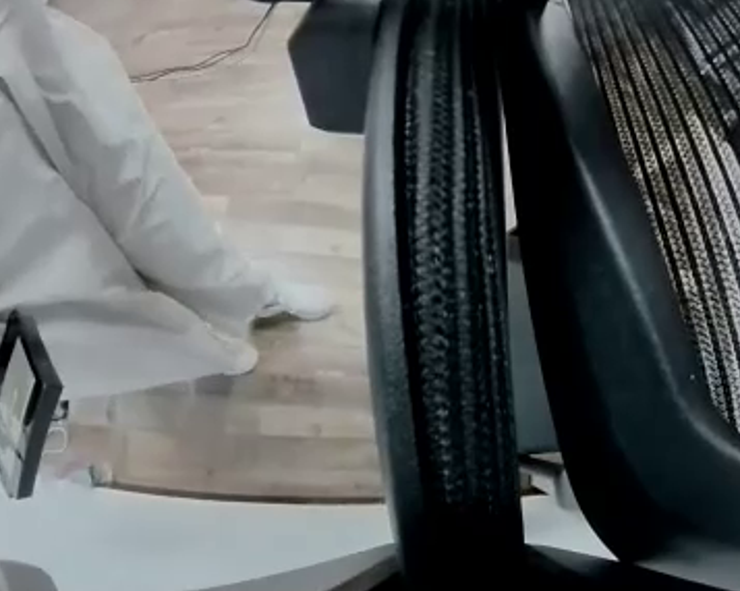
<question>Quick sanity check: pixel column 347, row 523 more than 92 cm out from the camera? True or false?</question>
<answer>false</answer>
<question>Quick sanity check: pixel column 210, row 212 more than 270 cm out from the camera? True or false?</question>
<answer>false</answer>
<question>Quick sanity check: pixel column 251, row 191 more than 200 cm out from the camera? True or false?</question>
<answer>false</answer>
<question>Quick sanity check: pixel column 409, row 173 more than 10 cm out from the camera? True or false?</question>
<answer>false</answer>
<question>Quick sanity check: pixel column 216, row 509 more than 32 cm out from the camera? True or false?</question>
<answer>true</answer>
